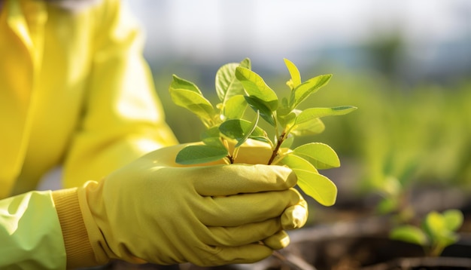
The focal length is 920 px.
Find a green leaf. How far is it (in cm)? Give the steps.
Position in the image: (313, 120)
Endpoints: (291, 130), (355, 107)
Size in the image = √((355 - 291)² + (130 - 107)²) = 68 px
Real size ≈ 5.9 cm
Distance = focal length · real size / size in the image = 920 · 5.9 / 68 = 79.8 cm
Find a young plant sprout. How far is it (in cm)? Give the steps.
Position in the image: (268, 110)
Endpoints: (171, 86), (338, 157)
Size in the image = √((338 - 171)² + (157 - 86)²) = 181 px
Real size ≈ 15.3 cm
Distance = focal length · real size / size in the image = 920 · 15.3 / 181 = 77.8 cm
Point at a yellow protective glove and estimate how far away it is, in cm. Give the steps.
Position in the image: (192, 210)
Endpoints: (59, 217), (305, 206)
Size in the image = √((305 - 59)² + (217 - 206)²) = 246 px
Real size ≈ 21.4 cm
Distance = focal length · real size / size in the image = 920 · 21.4 / 246 = 80.0 cm
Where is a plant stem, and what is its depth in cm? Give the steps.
Position in the image: (277, 148)
Endpoints: (268, 164), (284, 132)
Size in the image = √((284 - 268)² + (164 - 132)²) = 36 px
Real size ≈ 3.1 cm
Distance = focal length · real size / size in the image = 920 · 3.1 / 36 = 79.2 cm
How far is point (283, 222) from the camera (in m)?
0.793
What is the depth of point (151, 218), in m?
0.795
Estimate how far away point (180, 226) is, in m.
0.788
